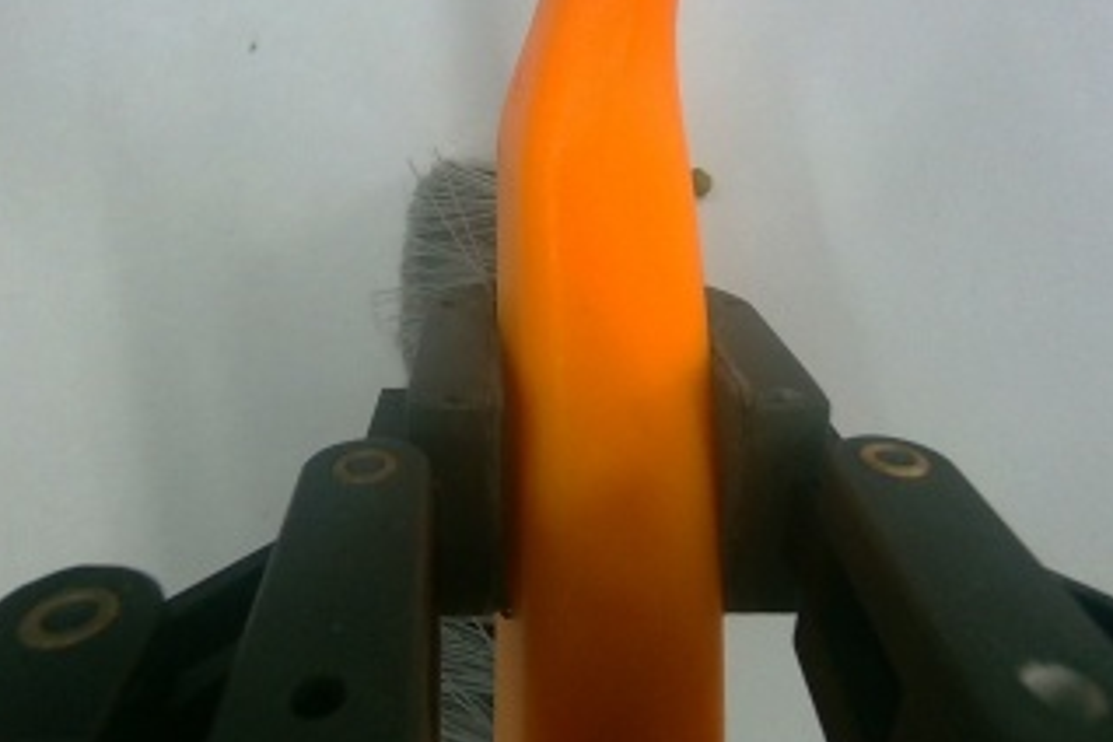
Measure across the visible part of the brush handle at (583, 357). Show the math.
Physical span ≈ 2.3 cm
Opposite edges: (502, 357), (708, 357)
Span in pixels = 708 - 502 = 206 px
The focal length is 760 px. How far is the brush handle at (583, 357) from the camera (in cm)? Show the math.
Distance = focal length × physical span / span in pixels = 760 × 2.3 / 206 = 8.5 cm
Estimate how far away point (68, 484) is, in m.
0.142
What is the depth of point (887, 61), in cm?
15.6
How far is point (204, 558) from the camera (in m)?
0.140
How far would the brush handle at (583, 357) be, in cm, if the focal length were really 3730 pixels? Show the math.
Distance = focal length × physical span / span in pixels = 3730 × 2.3 / 206 = 41.6 cm
